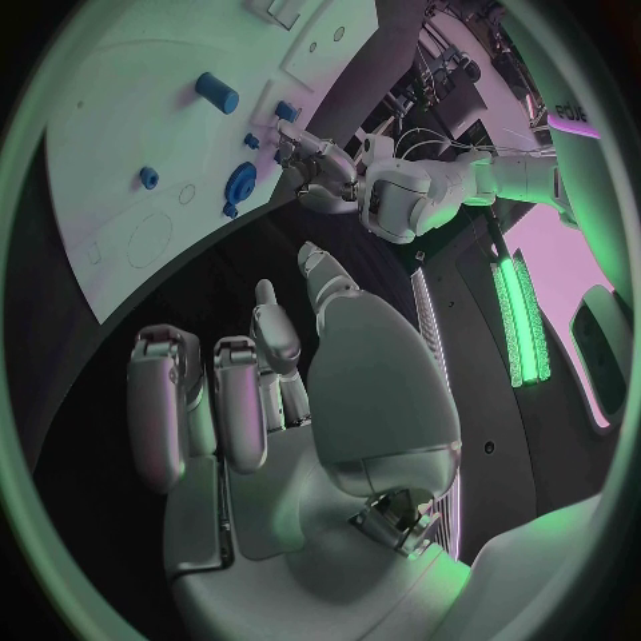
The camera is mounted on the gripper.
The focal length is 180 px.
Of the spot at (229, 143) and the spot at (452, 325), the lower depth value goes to the spot at (229, 143).
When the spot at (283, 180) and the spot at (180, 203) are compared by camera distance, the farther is the spot at (283, 180).
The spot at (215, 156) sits 16.1 cm from the camera.
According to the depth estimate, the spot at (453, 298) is 166.7 cm from the camera.
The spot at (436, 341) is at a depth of 157.4 cm.
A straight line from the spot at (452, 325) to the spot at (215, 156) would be 201.6 cm long.
